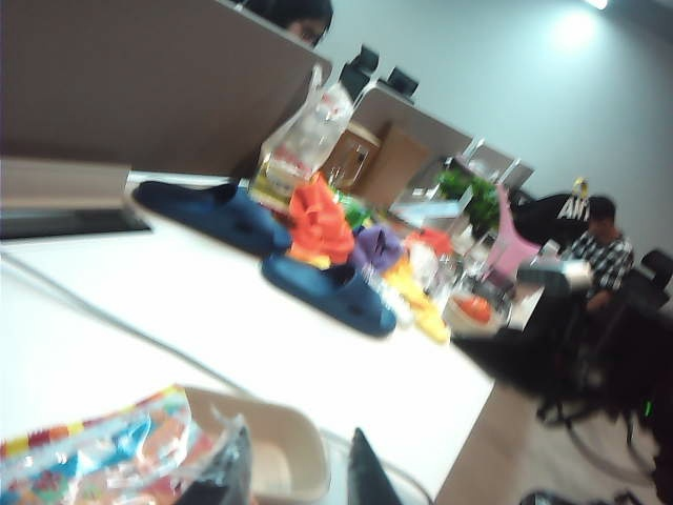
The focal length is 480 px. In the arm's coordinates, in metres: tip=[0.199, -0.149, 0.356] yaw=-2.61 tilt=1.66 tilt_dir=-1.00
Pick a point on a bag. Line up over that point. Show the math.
Bag: at (96, 451)
Spot straight below the gripper: below the picture
Gap right in the picture ≈ -0.053 m
Gap up in the picture ≈ 0.126 m
Picture right, in the arm's axes = (cos(yaw), sin(yaw)) = (cos(-2.61), sin(-2.61)) = (-0.862, -0.507)
Picture up, in the arm's axes = (-sin(yaw), cos(yaw)) = (0.507, -0.862)
Move = gap right * picture right + gap up * picture up = -0.053 * (-0.862, -0.507) + 0.126 * (0.507, -0.862) = (0.110, -0.082) m
Target = tip + move = (0.199, -0.149) + (0.110, -0.082) = (0.309, -0.231) m
Distance to move = sqrt(0.110^2 + (-0.082)^2) = 0.137 m
Lined up already (within 0.02 m)? 0.137 >= 0.02, so no
